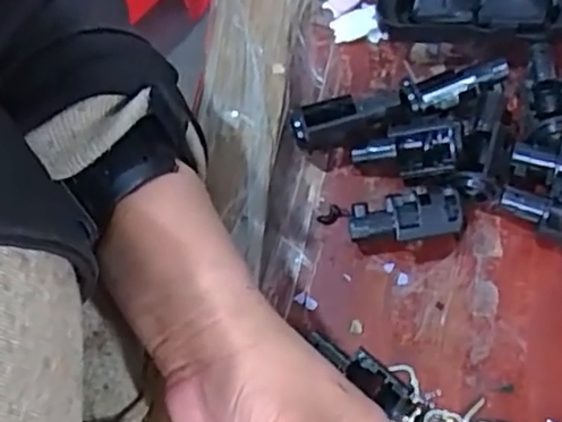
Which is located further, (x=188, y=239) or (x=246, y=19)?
(x=246, y=19)

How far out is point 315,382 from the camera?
0.230 metres

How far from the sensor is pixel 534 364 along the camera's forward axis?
0.965 feet

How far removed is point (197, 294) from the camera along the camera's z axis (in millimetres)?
239

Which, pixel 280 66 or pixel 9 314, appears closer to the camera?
pixel 9 314

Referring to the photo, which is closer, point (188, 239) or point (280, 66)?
point (188, 239)

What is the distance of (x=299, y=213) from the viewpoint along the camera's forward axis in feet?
1.085

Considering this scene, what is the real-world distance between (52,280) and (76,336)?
0.025 metres

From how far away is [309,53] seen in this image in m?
0.364

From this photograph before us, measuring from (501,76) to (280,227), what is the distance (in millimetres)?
131

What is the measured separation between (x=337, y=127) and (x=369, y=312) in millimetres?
89

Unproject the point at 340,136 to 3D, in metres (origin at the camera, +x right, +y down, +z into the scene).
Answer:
(0.029, -0.035, 0.327)

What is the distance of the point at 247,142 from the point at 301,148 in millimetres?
28

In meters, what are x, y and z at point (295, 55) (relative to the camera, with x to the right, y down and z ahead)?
(0.008, -0.081, 0.358)

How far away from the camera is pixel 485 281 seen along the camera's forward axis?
0.311 meters

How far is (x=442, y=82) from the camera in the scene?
13.28 inches

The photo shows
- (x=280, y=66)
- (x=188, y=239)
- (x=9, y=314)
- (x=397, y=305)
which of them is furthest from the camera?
(x=280, y=66)

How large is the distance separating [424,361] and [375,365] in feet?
0.090

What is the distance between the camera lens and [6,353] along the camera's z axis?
0.508 ft

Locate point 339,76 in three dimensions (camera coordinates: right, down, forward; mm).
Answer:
(31, -70, 360)

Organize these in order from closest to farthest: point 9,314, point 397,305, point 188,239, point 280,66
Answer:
point 9,314 → point 188,239 → point 397,305 → point 280,66

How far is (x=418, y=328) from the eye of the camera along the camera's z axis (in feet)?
1.002

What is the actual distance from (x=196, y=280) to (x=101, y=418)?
6.8 cm
